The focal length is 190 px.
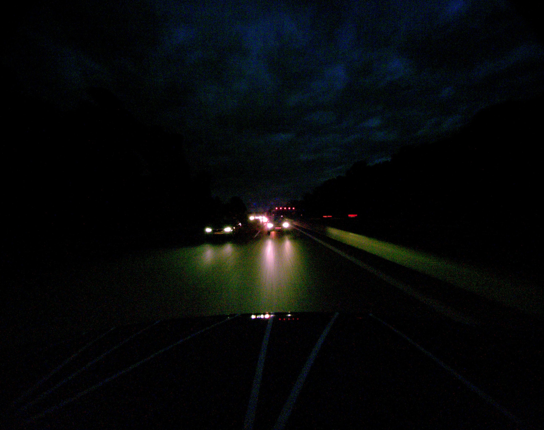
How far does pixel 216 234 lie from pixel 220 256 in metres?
5.35

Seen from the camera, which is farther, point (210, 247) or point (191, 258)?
point (210, 247)

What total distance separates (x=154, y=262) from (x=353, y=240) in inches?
330

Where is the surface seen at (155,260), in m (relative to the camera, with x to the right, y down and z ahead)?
(-4.67, 1.73, 7.60)

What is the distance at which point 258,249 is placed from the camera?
30.6 feet

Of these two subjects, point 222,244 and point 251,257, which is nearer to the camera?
point 251,257

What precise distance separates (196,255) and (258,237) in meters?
6.52

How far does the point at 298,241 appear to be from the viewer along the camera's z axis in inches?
457

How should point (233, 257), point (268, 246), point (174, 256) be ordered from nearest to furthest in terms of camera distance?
point (233, 257)
point (174, 256)
point (268, 246)

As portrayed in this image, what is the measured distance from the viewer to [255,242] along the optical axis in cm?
1176

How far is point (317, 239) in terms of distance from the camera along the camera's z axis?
480 inches

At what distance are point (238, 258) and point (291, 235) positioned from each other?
7.96 meters

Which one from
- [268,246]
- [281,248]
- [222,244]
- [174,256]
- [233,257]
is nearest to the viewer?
[233,257]

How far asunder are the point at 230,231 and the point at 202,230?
12240 mm

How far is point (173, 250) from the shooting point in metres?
9.73

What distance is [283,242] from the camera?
11591 millimetres

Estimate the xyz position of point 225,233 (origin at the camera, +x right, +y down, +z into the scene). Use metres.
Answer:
(-3.25, 1.11, 13.03)

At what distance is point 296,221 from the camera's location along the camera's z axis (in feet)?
98.9

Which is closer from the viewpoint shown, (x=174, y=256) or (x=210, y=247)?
(x=174, y=256)

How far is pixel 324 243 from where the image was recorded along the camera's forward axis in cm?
1047

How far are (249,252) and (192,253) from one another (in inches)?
108

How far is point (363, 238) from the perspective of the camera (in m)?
7.85

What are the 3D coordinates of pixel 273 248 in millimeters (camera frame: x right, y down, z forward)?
(30, 1558, 9408)
